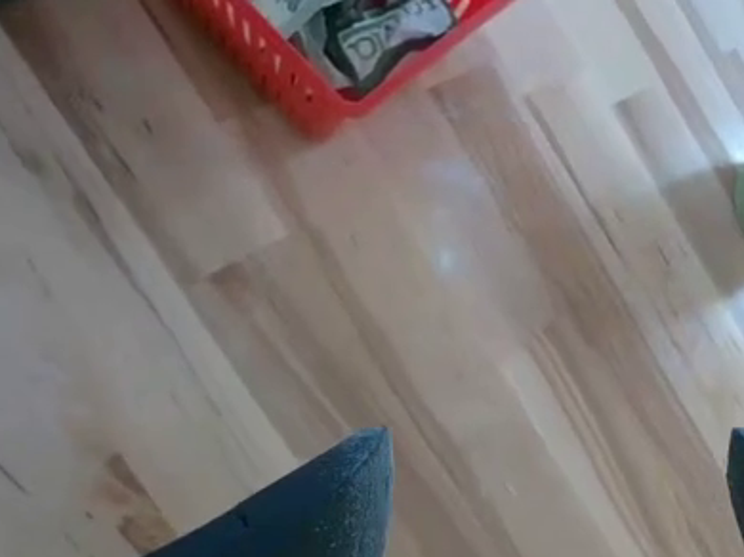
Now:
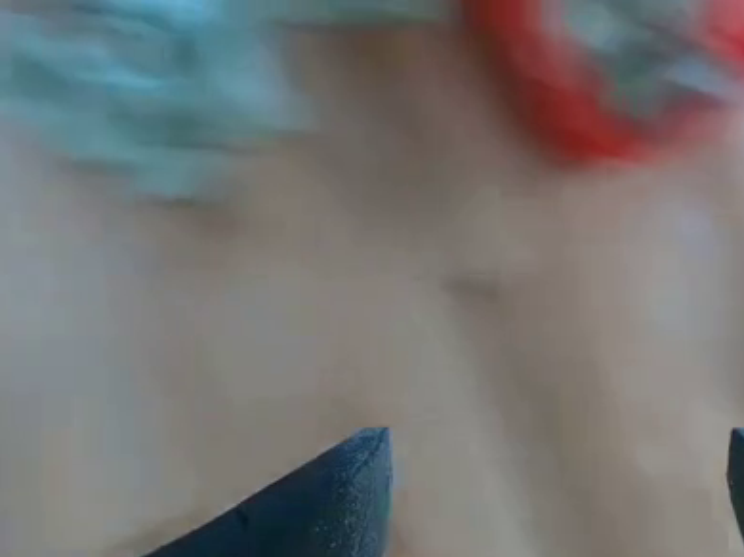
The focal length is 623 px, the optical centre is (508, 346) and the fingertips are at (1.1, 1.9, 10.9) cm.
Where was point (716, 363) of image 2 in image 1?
[507, 308]
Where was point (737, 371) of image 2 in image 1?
[530, 311]
